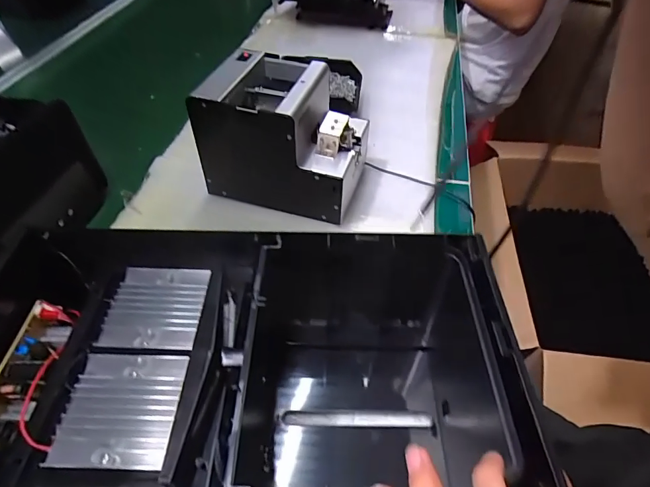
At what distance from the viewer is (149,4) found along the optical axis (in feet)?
4.317

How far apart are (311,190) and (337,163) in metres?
0.044

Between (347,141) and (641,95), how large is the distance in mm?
298

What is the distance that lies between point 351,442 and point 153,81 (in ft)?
4.825

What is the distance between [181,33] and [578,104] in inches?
54.48

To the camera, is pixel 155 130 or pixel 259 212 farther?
pixel 155 130

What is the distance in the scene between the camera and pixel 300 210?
518 mm

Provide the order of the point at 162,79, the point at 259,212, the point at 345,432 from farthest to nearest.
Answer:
the point at 162,79 → the point at 259,212 → the point at 345,432

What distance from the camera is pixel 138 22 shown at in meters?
1.334

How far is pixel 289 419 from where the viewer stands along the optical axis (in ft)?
1.167

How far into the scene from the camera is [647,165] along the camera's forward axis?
0.310m

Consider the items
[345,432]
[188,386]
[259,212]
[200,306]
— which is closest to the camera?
[188,386]

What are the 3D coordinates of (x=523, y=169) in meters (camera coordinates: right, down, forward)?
(0.554, -0.206, 1.167)

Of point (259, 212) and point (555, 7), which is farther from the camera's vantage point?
point (555, 7)

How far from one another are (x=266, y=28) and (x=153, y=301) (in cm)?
80.3

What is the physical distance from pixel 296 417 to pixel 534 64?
1.194 metres

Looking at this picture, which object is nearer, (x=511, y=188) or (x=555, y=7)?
(x=555, y=7)

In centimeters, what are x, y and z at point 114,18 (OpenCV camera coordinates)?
(-65.2, -69.7, 129.6)

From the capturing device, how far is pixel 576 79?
138.0cm

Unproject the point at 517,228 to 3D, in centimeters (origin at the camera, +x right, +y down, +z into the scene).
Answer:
(59.0, -4.6, 128.2)

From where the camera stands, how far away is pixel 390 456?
1.089ft

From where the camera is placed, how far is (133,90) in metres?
1.437

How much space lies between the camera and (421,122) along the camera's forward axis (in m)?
0.699
